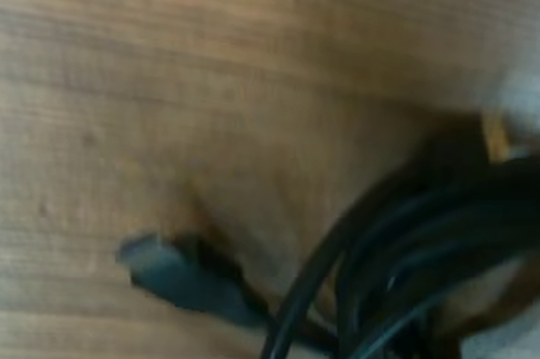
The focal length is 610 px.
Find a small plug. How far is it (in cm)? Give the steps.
Location: (183, 270)
Endpoints: (181, 308), (211, 247)
Span in the image = √((211 - 181)² + (308 - 247)²) = 68 px
True span ≈ 1.9 cm
Distance = focal length · true span / span in the image = 610 · 1.9 / 68 = 17.0 cm
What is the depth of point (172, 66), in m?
0.150
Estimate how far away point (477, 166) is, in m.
0.162
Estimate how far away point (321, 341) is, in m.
0.194
